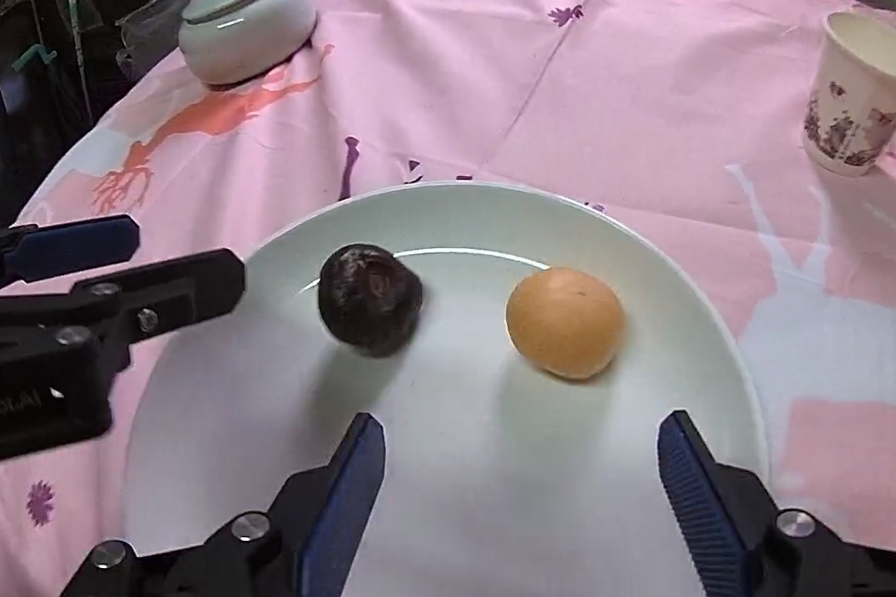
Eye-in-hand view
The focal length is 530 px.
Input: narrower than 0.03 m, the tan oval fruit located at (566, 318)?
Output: No.
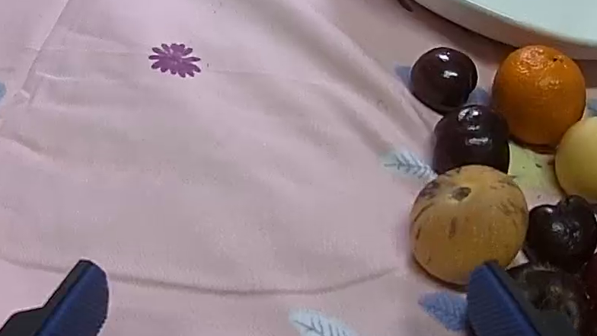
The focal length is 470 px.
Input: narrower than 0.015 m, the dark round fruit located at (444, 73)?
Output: No.
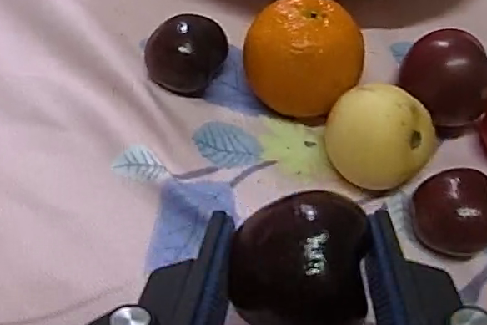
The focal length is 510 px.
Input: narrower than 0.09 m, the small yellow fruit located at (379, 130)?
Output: Yes.
